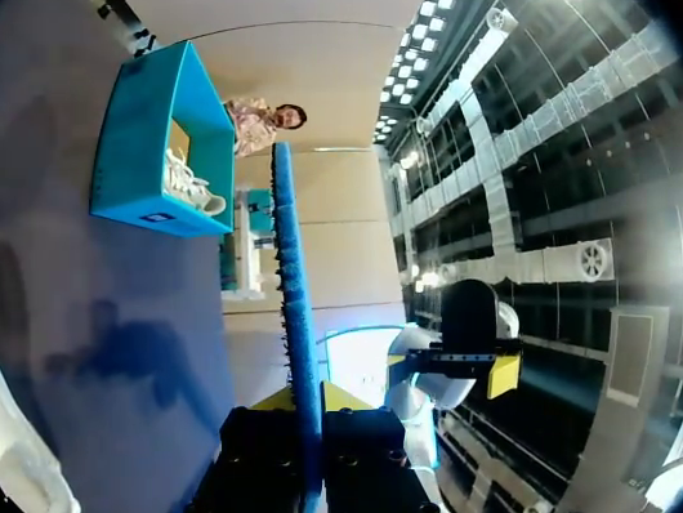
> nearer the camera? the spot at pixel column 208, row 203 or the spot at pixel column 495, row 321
The spot at pixel column 495, row 321.
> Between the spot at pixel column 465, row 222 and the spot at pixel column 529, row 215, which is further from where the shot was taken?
The spot at pixel column 465, row 222.
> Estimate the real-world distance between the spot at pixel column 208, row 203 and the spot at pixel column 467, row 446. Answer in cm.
636 cm.
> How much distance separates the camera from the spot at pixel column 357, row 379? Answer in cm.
160 cm.
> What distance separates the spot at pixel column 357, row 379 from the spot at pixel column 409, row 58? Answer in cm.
563 cm.
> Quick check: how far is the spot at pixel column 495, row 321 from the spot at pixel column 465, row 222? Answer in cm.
568 cm.
